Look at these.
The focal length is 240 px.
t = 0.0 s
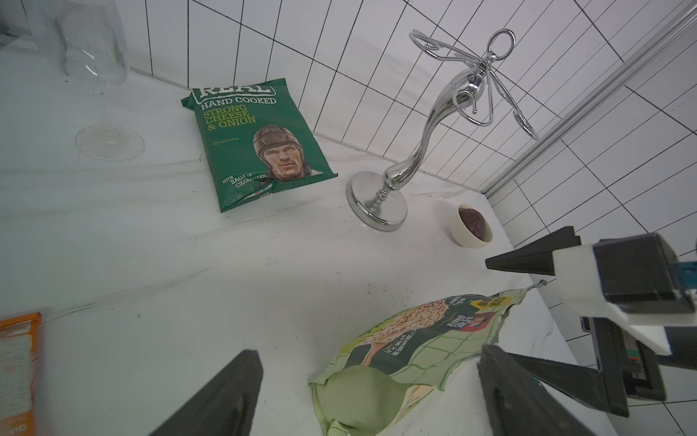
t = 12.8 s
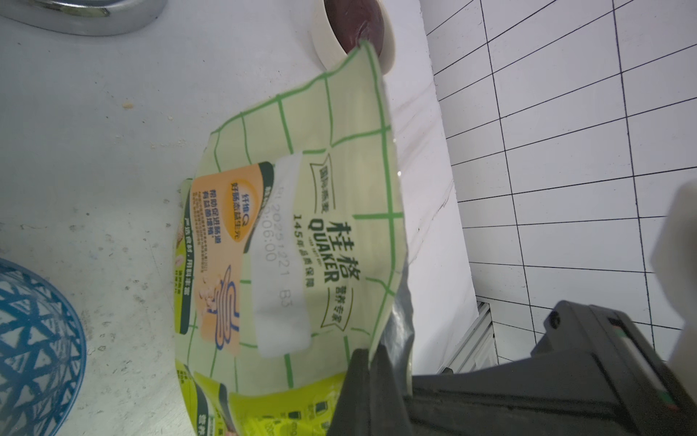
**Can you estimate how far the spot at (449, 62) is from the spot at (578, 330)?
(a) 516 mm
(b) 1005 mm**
a

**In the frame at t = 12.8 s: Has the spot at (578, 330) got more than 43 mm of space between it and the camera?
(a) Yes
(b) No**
a

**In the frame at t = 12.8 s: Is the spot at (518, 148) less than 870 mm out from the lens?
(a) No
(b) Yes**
b

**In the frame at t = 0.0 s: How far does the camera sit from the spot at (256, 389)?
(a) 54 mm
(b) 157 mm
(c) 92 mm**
c

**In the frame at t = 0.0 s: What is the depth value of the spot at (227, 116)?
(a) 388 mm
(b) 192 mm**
a

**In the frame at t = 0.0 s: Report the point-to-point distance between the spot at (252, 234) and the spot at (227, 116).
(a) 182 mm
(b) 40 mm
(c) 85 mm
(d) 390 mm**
a

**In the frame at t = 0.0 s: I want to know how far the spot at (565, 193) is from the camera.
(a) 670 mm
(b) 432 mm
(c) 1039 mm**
a

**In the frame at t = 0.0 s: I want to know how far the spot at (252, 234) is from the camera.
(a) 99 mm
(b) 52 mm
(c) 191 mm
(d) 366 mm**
d

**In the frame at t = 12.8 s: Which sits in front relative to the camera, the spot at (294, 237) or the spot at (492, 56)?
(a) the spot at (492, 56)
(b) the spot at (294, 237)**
b

